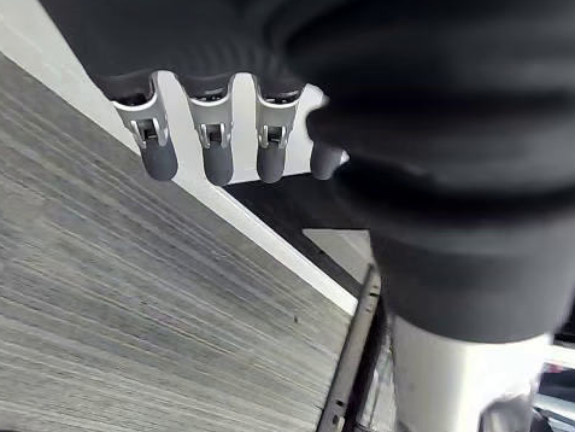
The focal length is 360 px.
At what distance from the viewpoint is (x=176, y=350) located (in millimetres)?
702

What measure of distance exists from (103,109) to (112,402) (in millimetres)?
491

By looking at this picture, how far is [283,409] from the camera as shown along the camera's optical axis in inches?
35.68

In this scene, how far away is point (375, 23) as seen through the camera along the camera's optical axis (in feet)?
0.156

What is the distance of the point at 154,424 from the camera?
675 millimetres

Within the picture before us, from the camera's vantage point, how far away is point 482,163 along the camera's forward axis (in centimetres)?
4.9

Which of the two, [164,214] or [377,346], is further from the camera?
[164,214]

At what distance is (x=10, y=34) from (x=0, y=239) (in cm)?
28.8

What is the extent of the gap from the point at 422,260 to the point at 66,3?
0.263 ft

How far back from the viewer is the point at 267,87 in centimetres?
13.4

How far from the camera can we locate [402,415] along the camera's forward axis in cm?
7.3

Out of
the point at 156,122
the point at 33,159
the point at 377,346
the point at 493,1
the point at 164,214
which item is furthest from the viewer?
the point at 164,214

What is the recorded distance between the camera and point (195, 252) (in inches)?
28.61

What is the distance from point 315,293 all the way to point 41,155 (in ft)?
2.264

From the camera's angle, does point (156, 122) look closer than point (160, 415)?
Yes

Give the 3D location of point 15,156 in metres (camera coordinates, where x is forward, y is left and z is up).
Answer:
(0.522, 0.392, 0.086)

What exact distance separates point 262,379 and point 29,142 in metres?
0.665

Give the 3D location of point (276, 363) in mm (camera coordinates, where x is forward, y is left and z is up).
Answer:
(886, 26, -354)

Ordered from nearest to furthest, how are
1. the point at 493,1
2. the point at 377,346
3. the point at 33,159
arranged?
the point at 493,1, the point at 377,346, the point at 33,159

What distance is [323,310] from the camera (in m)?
1.009

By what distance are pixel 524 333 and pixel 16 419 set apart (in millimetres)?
700

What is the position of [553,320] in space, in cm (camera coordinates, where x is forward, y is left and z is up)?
(6.2, -4.5, -1.7)

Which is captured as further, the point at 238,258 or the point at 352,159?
the point at 238,258
